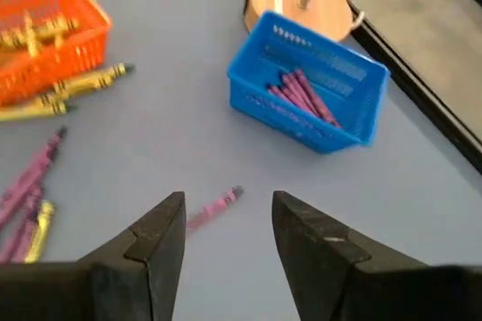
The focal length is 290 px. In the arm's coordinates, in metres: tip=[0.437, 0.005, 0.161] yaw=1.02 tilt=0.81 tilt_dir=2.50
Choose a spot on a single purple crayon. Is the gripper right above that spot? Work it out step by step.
Single purple crayon: at (212, 212)
Going straight down, the gripper lands at: (195, 260)
Gap right in the image ~ 0.016 m
Gap up in the image ~ 0.043 m
Image right, in the arm's axes = (cos(yaw), sin(yaw)) = (cos(1.02), sin(1.02)) = (0.523, 0.852)
Image up, in the arm's axes = (-sin(yaw), cos(yaw)) = (-0.852, 0.523)
Move = gap right * image right + gap up * image up = 0.016 * (0.523, 0.852) + 0.043 * (-0.852, 0.523) = (-0.028, 0.036) m
Target = tip + move = (0.437, 0.005) + (-0.028, 0.036) = (0.409, 0.041) m
Length of the move = sqrt((-0.028)**2 + 0.036**2) = 0.046 m
Lined up (within 0.02 m)? 0.046 >= 0.02, so no
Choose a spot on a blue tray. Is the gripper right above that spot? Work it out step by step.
Blue tray: at (306, 81)
Going straight down, the gripper lands at: (195, 260)
Gap right in the image ~ 0.129 m
Gap up in the image ~ 0.203 m
Image right, in the arm's axes = (cos(yaw), sin(yaw)) = (cos(1.02), sin(1.02)) = (0.523, 0.852)
Image up, in the arm's axes = (-sin(yaw), cos(yaw)) = (-0.852, 0.523)
Move = gap right * image right + gap up * image up = 0.129 * (0.523, 0.852) + 0.203 * (-0.852, 0.523) = (-0.105, 0.216) m
Target = tip + move = (0.437, 0.005) + (-0.105, 0.216) = (0.332, 0.221) m
Length of the move = sqrt((-0.105)**2 + 0.216**2) = 0.240 m
Lined up (within 0.02 m)? 0.240 >= 0.02, so no
